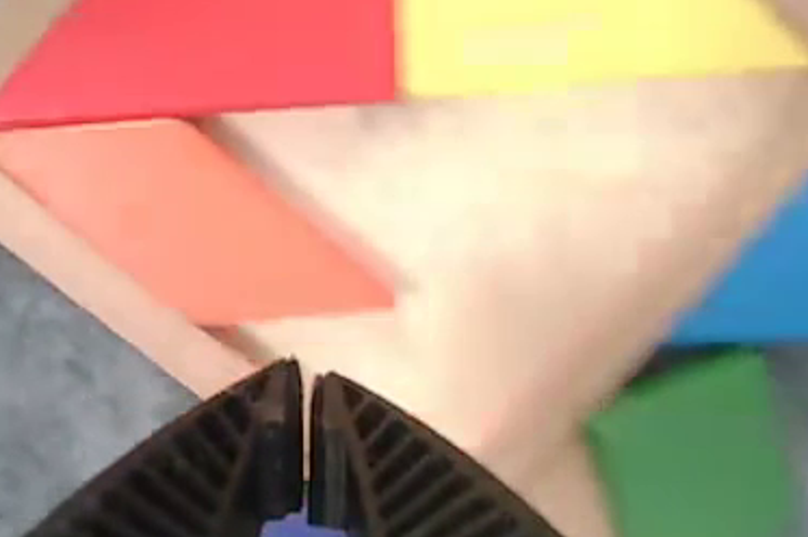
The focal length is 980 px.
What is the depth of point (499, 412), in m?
0.182
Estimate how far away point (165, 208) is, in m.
0.172
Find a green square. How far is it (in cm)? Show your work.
Position in the image: (689, 442)
Endpoints: (609, 500), (785, 447)
Span in the image = √((785 − 609)² + (500 − 447)²) = 184 px
True span ≈ 3.4 cm
Depth = focal length × true span ÷ span in the image = 980 × 3.4 ÷ 184 = 18.1 cm
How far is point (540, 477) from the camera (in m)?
0.184
